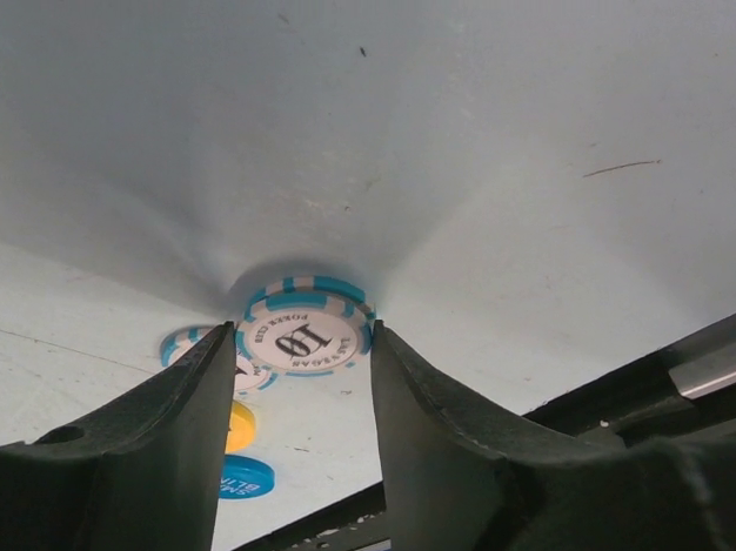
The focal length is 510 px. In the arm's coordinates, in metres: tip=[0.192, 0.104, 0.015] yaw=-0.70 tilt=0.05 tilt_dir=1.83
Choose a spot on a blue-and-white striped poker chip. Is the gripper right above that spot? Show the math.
Blue-and-white striped poker chip: pixel (305, 331)
Going straight down, the gripper lands at: (302, 339)
Gap right in the picture ~ 0.001 m
Gap up in the picture ~ 0.007 m
Picture right, in the arm's axes = (cos(yaw), sin(yaw)) = (cos(-0.70), sin(-0.70)) = (0.765, -0.644)
Picture up, in the arm's axes = (-sin(yaw), cos(yaw)) = (0.644, 0.765)
Move = gap right * picture right + gap up * picture up = 0.001 * (0.765, -0.644) + 0.007 * (0.644, 0.765) = (0.005, 0.005) m
Target = tip + move = (0.192, 0.104) + (0.005, 0.005) = (0.197, 0.109) m
Length of the move = sqrt(0.005**2 + 0.005**2) = 0.007 m
Lined up (within 0.02 m)? 0.007 < 0.02, so yes
